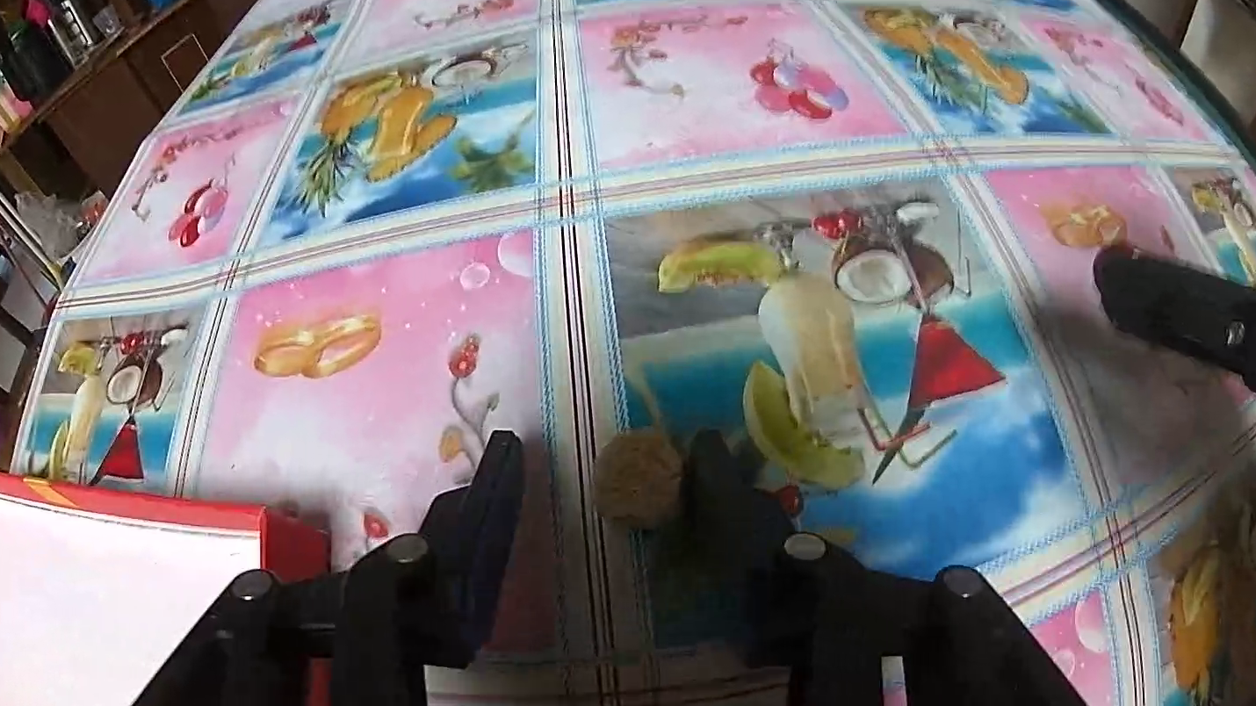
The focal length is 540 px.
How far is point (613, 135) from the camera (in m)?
0.20
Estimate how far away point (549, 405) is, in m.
0.14
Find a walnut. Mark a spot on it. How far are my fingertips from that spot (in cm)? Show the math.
Where the fingertips would meet: at (605, 446), depth: about 13.1 cm
Walnut: at (638, 465), depth: about 11.5 cm
Ahead = object depth - fingertip depth = 11.5 - 13.1 = -1.6 cm
Right of the fingertips: about 0.7 cm
Down from the fingertips: about 0.0 cm
Straight-line distance = sqrt(ahead^2 + right^2 + down^2) = sqrt((-1.6)^2 + 0.7^2 + 0.0^2) = 1.7 cm
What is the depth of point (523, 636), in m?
0.11
